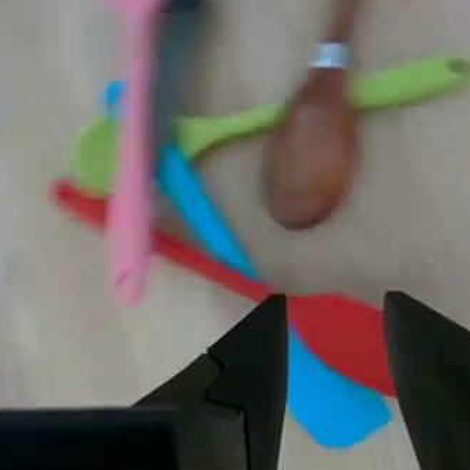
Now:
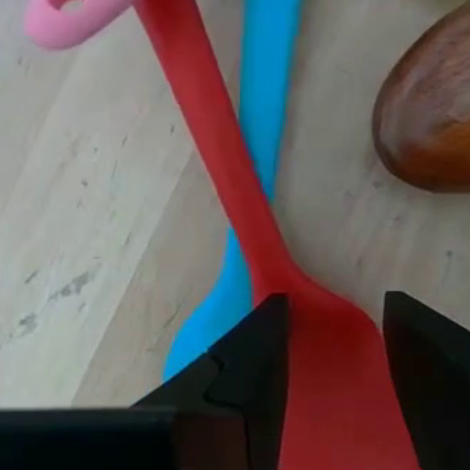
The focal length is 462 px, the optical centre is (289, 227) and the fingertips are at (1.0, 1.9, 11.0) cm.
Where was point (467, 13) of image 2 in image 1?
[275, 143]
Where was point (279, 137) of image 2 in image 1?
[238, 247]
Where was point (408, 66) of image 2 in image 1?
[265, 182]
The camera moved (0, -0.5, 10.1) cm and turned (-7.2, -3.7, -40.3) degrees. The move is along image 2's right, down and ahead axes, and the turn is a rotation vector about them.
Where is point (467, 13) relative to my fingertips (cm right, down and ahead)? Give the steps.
Match in image 1: (275, 143)
Lens distortion: small
With the camera's turn undone = (275, 143) rotated by (7.2, 3.7, 40.3) degrees = (382, 107)
Parallax in y = 107 - 13 = 94 px
Pixels from centre = 107 - 227 = -120 px
Depth = (focal length * move down - pixels from centre * move ahead) / parallax = (462 * (-0.5) - (-120) * 10.1) / 94 = (-231 - (-1212)) / 94 = 981 / 94 = 10.4 cm
Right of the camera = (x - centre x) * depth / focal length = (467 - 289) * 10.4 / 462 = 4.0 cm
Down from the camera = (y - centre y) * depth / focal length = (13 - 227) * 10.4 / 462 = -4.8 cm
Offset = (right, down, depth) - fingertips = (4.0, -4.8, 10.4) - (1.0, 1.9, 11.0) = (3.0, -6.7, -0.6) cm
Between the fingers? no
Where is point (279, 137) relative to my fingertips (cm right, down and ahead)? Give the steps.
Match in image 1: (238, 247)
Lens distortion: small, but the shift is too small to rely on once the turn is undone
Depth ~ 11.9 cm
Right of the camera = (x - centre x) * depth / focal length = (279 - 289) * 11.9 / 462 = -0.3 cm
Down from the camera = (y - centre y) * depth / focal length = (137 - 227) * 11.9 / 462 = -2.3 cm
Offset = (right, down, depth) - fingertips = (-0.3, -2.3, 11.9) - (1.0, 1.9, 11.0) = (-1.3, -4.2, 0.9) cm
Between the fingers? no
